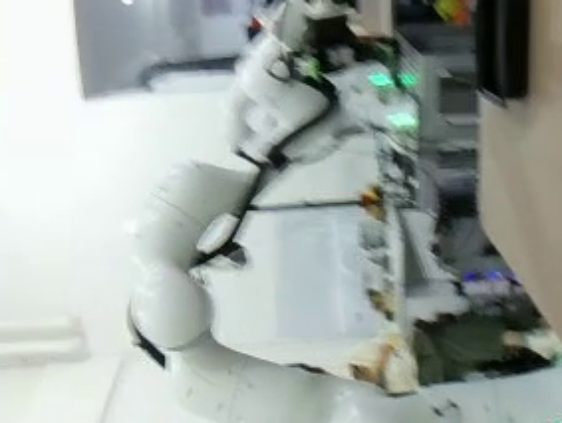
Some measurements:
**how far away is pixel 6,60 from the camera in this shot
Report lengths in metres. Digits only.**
4.210

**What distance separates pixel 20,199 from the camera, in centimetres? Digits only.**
448.2

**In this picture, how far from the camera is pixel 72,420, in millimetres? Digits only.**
4088

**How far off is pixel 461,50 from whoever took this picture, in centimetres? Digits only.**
258.3

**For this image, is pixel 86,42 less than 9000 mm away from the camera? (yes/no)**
Yes

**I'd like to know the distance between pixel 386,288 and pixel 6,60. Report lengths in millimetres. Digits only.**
2894

